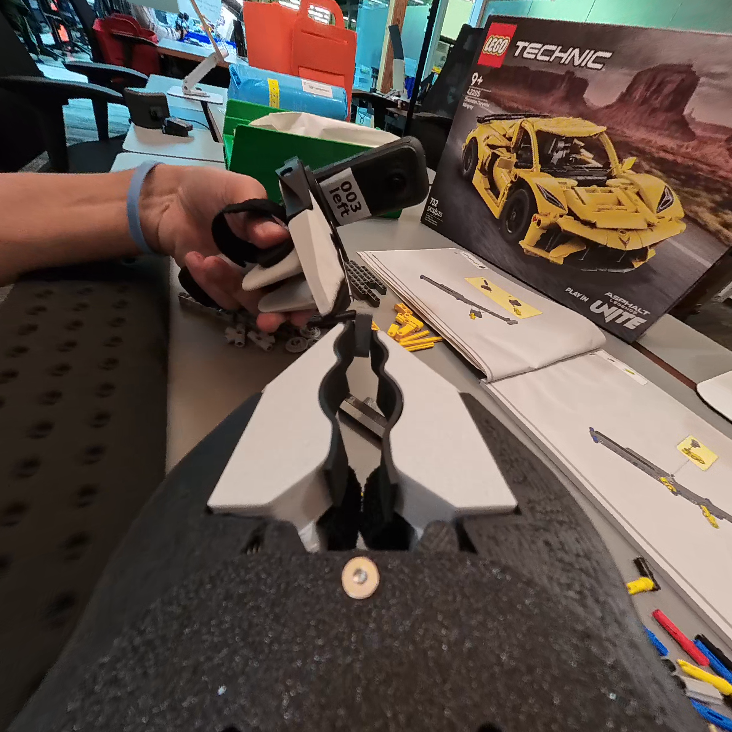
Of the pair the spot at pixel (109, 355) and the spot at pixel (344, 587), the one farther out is the spot at pixel (109, 355).
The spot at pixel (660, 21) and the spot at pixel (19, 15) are 565.3 cm apart.
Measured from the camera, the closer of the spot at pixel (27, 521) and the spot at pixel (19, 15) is the spot at pixel (27, 521).
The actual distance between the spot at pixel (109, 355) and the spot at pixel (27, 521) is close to 10.1 cm.
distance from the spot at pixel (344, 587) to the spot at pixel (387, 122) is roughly 392.2 cm
